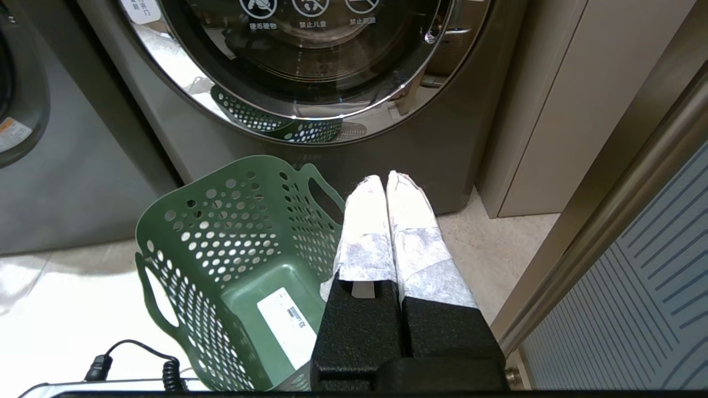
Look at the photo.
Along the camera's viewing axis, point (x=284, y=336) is 0.719 meters out.
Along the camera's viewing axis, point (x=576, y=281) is 0.409 meters out.
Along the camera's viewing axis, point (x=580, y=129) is 0.666 meters out.
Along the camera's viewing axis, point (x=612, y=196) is 0.328 meters out.
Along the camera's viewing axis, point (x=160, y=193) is 0.800 meters out.
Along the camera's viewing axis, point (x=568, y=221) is 0.399 meters out.
